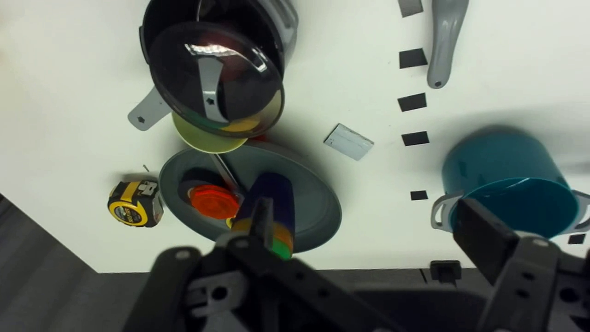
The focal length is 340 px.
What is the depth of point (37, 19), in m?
0.359
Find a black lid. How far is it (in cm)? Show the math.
Position in the image: (218, 81)
Edges: (151, 45), (281, 112)
Size in the image = √((281 − 151)² + (112 − 45)²) = 146 px
Actual size ≈ 11.2 cm
Depth = focal length × actual size ÷ size in the image = 340 × 11.2 ÷ 146 = 26.1 cm
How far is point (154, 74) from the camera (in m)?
0.283
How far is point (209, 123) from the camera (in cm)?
31.3
